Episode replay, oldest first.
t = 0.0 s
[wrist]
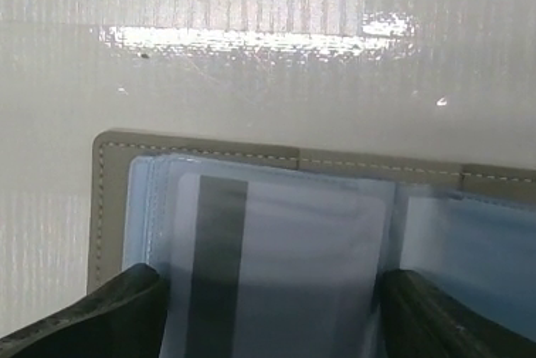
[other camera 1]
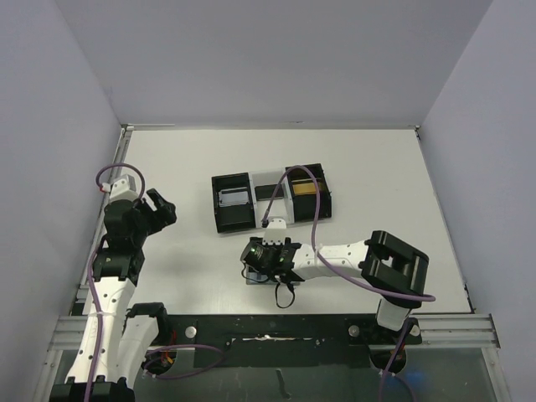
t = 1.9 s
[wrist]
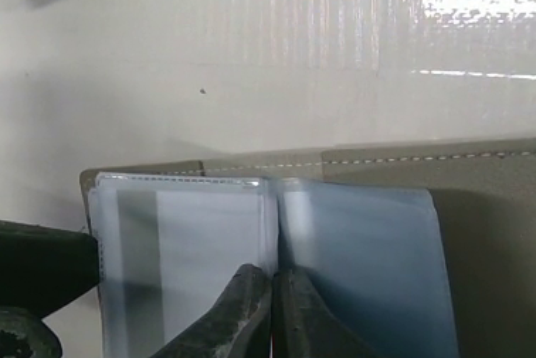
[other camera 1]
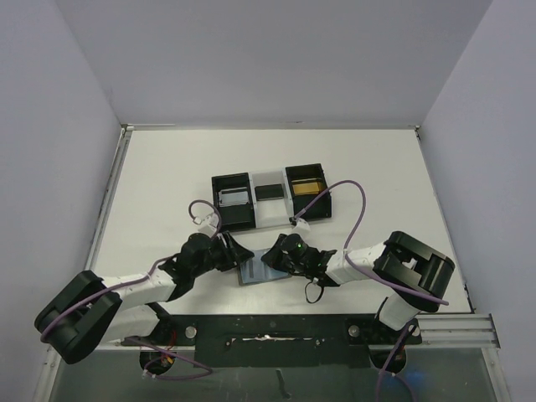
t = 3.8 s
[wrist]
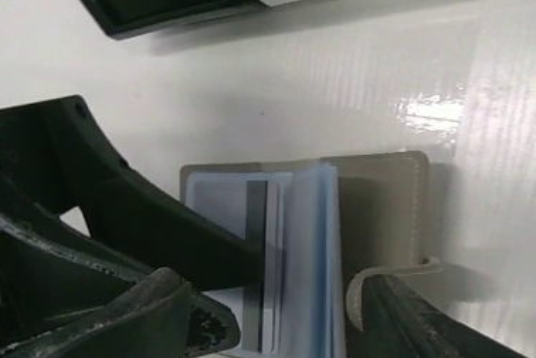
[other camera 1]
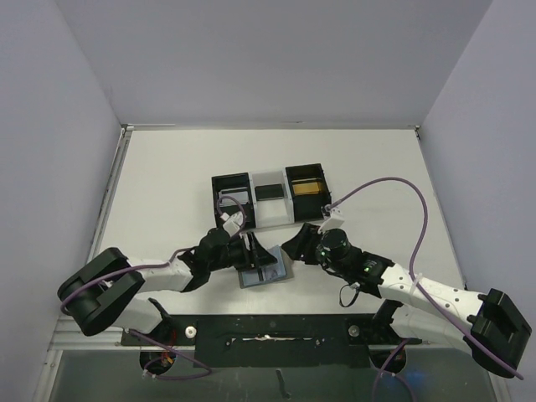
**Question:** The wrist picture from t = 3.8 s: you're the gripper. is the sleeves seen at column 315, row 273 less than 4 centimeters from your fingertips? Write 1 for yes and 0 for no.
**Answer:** 0

